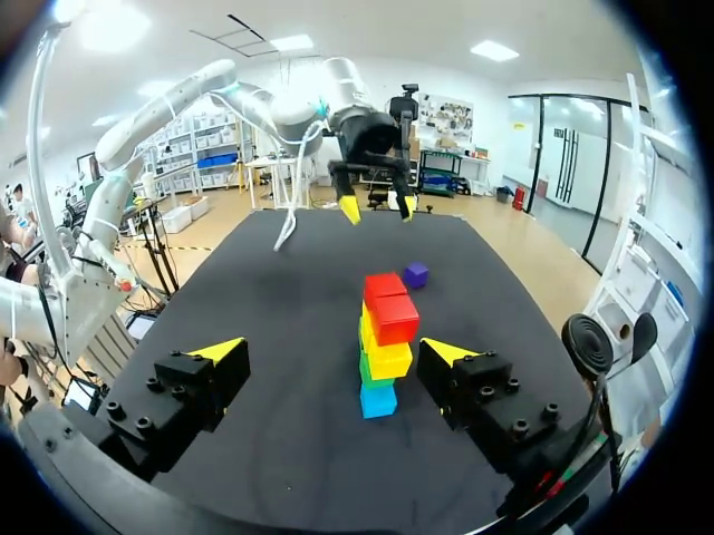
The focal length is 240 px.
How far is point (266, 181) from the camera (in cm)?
388.3
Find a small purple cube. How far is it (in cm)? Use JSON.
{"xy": [415, 273], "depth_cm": 37.7}
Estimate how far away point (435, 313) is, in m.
0.333
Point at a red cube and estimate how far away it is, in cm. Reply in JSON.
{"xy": [395, 317], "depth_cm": 17.2}
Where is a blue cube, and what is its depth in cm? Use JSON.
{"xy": [377, 400], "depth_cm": 19.3}
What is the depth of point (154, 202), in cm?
101.1
